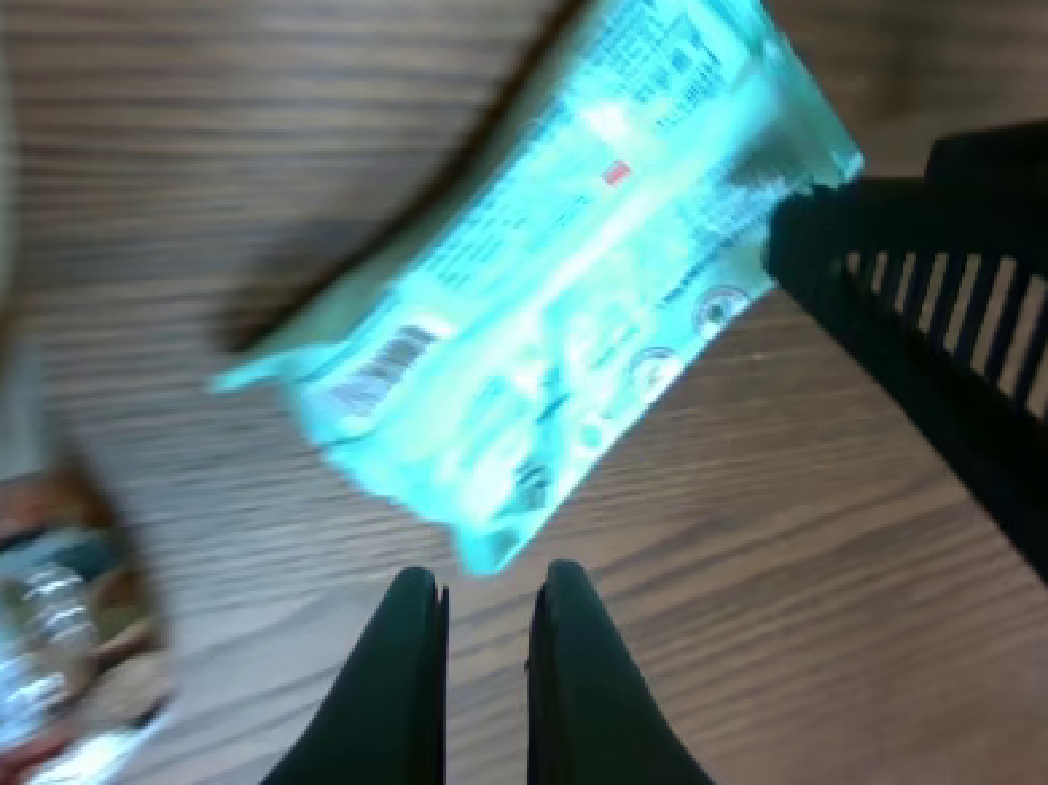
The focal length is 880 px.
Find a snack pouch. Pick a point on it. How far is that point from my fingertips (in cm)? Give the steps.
Where the fingertips would meet: at (467, 612), depth ≈ 9.5 cm
Snack pouch: at (482, 356), depth ≈ 17.4 cm
Ahead = object depth - fingertip depth = 17.4 - 9.5 = 7.9 cm
Right of the fingertips ≈ 0.2 cm
Down from the fingertips ≈ -2.3 cm
Straight-line distance = √(ahead² + right² + down²) = √(7.9² + 0.2² + (-2.3)²) = 8.2 cm
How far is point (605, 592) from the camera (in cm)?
23.2
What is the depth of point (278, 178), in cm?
17.1
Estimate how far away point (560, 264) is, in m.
0.170
